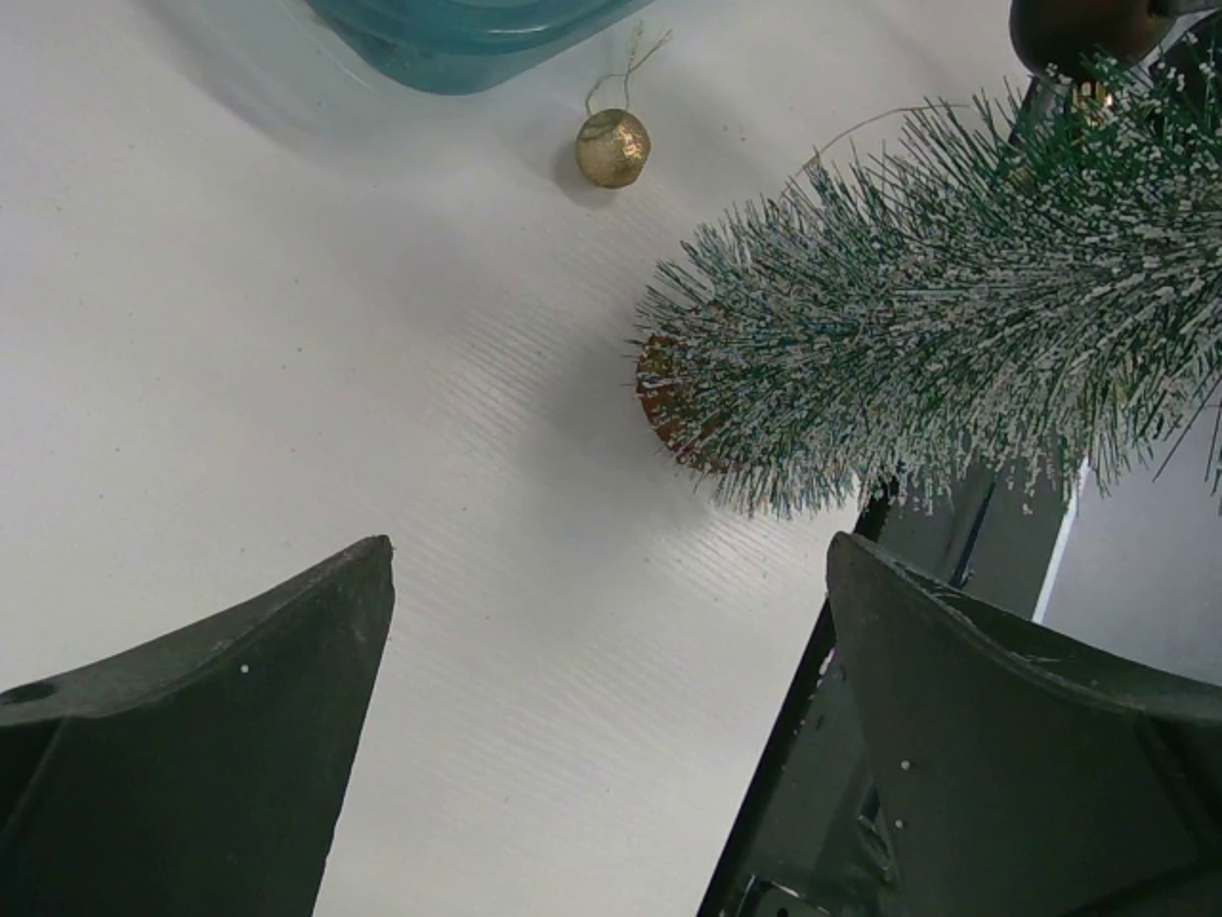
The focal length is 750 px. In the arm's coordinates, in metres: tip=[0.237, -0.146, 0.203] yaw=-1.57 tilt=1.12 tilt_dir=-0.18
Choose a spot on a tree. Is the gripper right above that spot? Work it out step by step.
Tree: pixel (955, 325)
Where the gripper would land: (461, 591)
Error right in the image ~ 0.105 m
Error up in the image ~ 0.066 m
Image right, in the arm's axes = (cos(yaw), sin(yaw)) = (cos(-1.57), sin(-1.57)) = (0.001, -1.000)
Image up, in the arm's axes = (-sin(yaw), cos(yaw)) = (1.000, 0.001)
Move = error right * image right + error up * image up = 0.105 * (0.001, -1.000) + 0.066 * (1.000, 0.001) = (0.066, -0.105) m
Target = tip + move = (0.237, -0.146) + (0.066, -0.105) = (0.303, -0.251) m
Distance to move = sqrt(0.066**2 + (-0.105)**2) = 0.124 m
Lined up (within 0.02 m)? 0.124 >= 0.02, so no
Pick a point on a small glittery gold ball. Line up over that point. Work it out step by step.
Small glittery gold ball: pixel (613, 148)
Where the gripper would land: (461, 591)
Error right in the image ~ 0.060 m
Error up in the image ~ 0.211 m
Image right, in the arm's axes = (cos(yaw), sin(yaw)) = (cos(-1.57), sin(-1.57)) = (0.001, -1.000)
Image up, in the arm's axes = (-sin(yaw), cos(yaw)) = (1.000, 0.001)
Move = error right * image right + error up * image up = 0.060 * (0.001, -1.000) + 0.211 * (1.000, 0.001) = (0.211, -0.060) m
Target = tip + move = (0.237, -0.146) + (0.211, -0.060) = (0.448, -0.206) m
Distance to move = sqrt(0.211**2 + (-0.060)**2) = 0.219 m
Lined up to begin with (within 0.02 m)? 0.219 >= 0.02, so no
